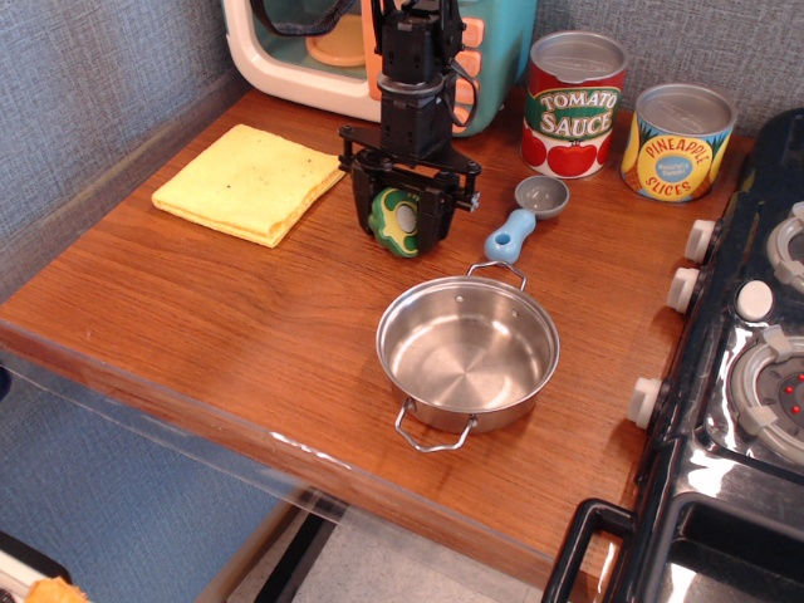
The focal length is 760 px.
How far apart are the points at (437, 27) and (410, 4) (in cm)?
3.6
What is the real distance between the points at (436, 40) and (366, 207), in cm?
12.0
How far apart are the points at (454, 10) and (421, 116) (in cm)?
6.1
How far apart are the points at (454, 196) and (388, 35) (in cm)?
10.3
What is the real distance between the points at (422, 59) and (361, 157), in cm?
8.7
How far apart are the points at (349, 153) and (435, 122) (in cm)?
6.8
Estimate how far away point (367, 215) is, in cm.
51.2
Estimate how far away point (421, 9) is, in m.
0.451
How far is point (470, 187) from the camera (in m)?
0.469
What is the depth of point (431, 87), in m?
0.443
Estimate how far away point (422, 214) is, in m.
0.484
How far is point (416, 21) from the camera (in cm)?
43.1
